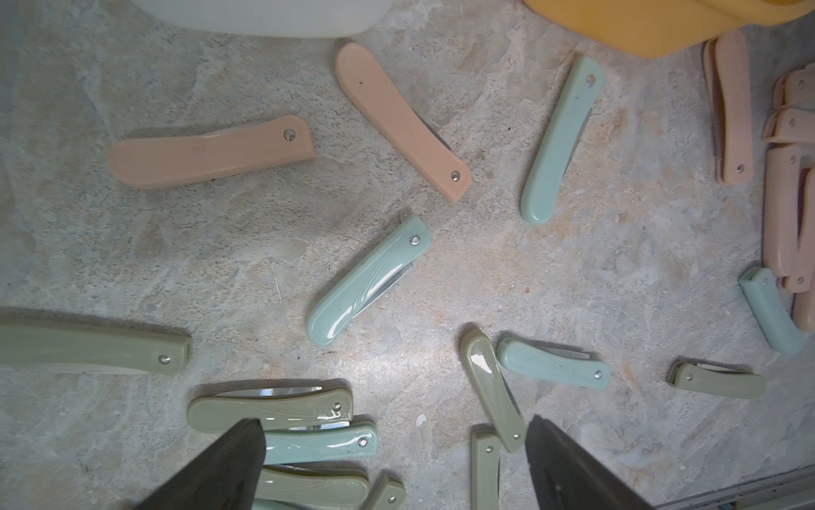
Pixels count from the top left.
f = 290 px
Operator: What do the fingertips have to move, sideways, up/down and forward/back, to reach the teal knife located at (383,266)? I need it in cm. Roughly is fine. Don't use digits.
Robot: left: one centimetre, up: one centimetre, forward: nine centimetres
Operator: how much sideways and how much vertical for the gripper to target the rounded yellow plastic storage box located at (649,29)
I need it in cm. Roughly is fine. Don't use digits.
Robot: right: fourteen centimetres, up: thirteen centimetres
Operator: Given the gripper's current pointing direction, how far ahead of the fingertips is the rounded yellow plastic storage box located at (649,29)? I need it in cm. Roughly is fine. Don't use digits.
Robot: thirteen centimetres
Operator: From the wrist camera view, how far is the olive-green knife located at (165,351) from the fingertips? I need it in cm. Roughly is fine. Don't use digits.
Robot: fourteen centimetres
